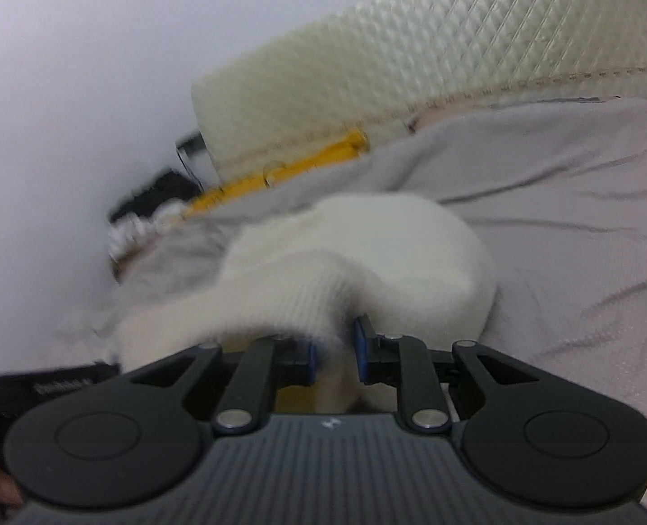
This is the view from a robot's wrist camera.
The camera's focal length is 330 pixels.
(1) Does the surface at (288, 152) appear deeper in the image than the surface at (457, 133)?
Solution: Yes.
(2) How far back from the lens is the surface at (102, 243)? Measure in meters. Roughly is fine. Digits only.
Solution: 1.19
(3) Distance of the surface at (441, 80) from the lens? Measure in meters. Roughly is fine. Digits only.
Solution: 0.81
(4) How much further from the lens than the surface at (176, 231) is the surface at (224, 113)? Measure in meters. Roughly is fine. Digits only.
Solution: 0.20
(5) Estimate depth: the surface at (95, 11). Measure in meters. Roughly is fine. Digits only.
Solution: 0.99
